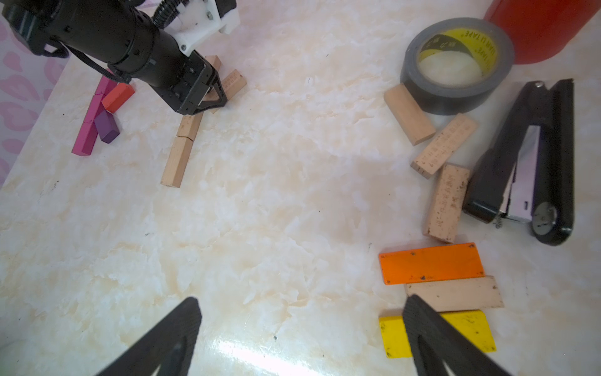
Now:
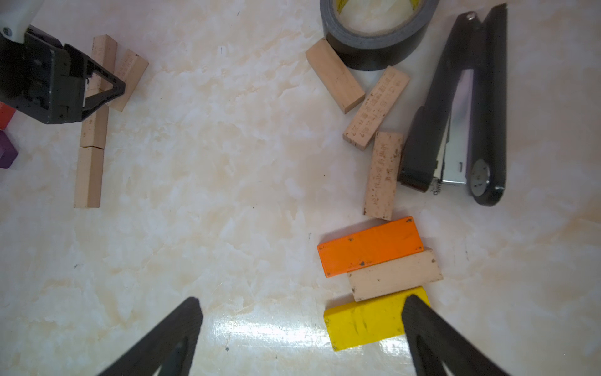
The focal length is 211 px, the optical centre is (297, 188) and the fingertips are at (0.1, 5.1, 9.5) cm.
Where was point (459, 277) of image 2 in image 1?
[518, 311]
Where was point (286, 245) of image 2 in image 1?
[346, 250]
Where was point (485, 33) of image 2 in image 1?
[551, 99]
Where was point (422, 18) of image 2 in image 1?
[494, 80]
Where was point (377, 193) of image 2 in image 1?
[442, 216]
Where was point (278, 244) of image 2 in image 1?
[338, 247]
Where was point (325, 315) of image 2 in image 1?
[381, 321]
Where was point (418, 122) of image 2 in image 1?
[486, 161]
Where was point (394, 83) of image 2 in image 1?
[464, 127]
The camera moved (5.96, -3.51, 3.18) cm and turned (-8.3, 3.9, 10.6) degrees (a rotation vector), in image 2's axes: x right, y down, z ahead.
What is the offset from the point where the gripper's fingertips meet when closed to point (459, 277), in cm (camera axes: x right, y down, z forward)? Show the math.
Same point in image 1: (518, 311)
Lens distortion: small
Corrected for the turn = (518, 311) rotated by (8.3, -3.9, -10.6) degrees = (493, 231)
Parallax in y = 231 - 277 = -46 px
Pixels from centre = 231 - 188 = 43 px
Depth = (focal length * move down - pixels from centre * move ahead) / parallax = (211 * (-3.51) - 43 * 3.18) / (-46) = (-740.61 - 136.74) / (-46) = -877.35 / (-46) = 19.1 cm
Right of the camera ~ 14.6 cm
Down from the camera ~ 7.6 cm
Offset = (right, down, depth) - fingertips = (14.6, 7.6, 19.1) - (0.1, 5.1, 9.5) = (14.5, 2.5, 9.6) cm
If I closed now, would that point be between the fingertips? no
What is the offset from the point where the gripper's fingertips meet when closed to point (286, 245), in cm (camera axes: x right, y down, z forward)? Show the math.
Same point in image 1: (346, 250)
Lens distortion: small
Corrected for the turn = (346, 250) rotated by (8.3, -3.9, -10.6) degrees = (337, 209)
Parallax in x = 337 - 286 = 51 px
Pixels from centre = 337 - 297 = 40 px
Depth = (focal length * move right - pixels from centre * move ahead) / parallax = (211 * 5.96 - 40 * 3.18) / 51 = (1257.56 - 127.2) / 51 = 1130.36 / 51 = 22.2 cm
Right of the camera ~ -1.2 cm
Down from the camera ~ 5.6 cm
Offset = (right, down, depth) - fingertips = (-1.2, 5.6, 22.2) - (0.1, 5.1, 9.5) = (-1.3, 0.5, 12.7) cm
If I closed now, would that point be between the fingertips? no
